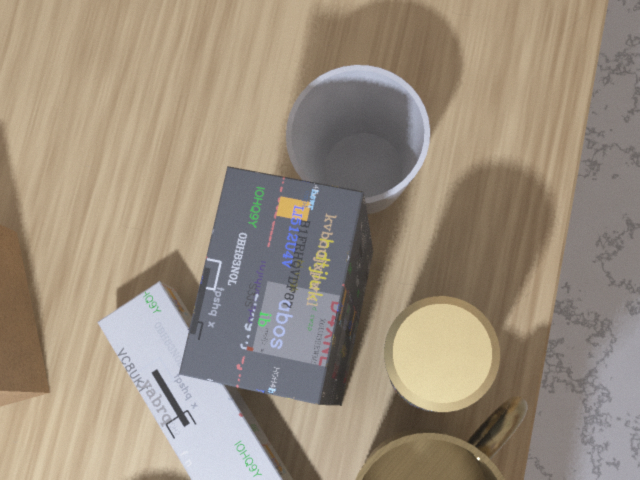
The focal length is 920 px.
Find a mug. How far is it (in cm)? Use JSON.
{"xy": [445, 454], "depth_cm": 53.5}
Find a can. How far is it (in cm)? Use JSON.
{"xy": [441, 354], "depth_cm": 41.7}
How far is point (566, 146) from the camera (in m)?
0.566
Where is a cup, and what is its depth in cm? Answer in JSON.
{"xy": [359, 133], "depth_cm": 57.4}
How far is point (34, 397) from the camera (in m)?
0.566
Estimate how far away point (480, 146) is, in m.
0.570
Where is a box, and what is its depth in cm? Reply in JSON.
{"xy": [281, 288], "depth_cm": 40.2}
